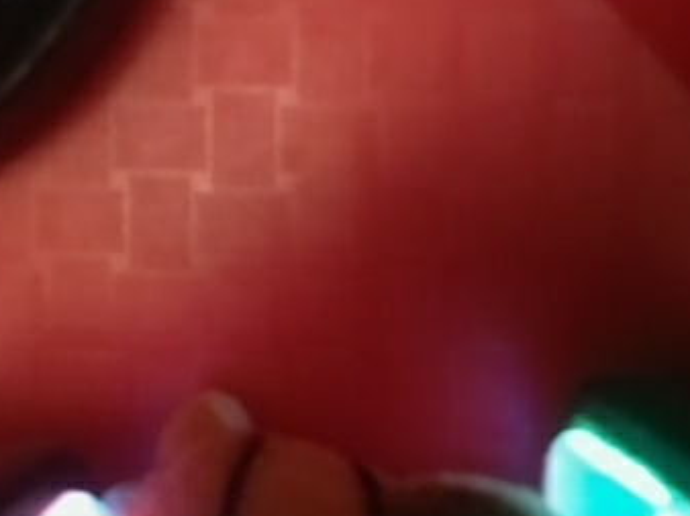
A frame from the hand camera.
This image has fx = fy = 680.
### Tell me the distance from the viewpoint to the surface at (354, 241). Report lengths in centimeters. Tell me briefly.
In camera coordinates, the surface at (354, 241) has a depth of 6.9 centimeters.

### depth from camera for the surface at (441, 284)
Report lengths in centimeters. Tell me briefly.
The estimated depth of the surface at (441, 284) from the camera is 6.9 centimeters.

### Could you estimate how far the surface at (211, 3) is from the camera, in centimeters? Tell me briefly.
The z-distance from the camera to the surface at (211, 3) is 6.7 centimeters.

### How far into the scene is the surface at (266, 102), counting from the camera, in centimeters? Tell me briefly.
The surface at (266, 102) lies at roughly 6.8 centimeters from the camera.

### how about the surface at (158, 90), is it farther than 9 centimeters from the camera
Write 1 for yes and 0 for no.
0

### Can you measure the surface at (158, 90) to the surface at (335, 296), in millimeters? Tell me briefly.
Between the surface at (158, 90) and the surface at (335, 296), the distance is 28 millimeters.

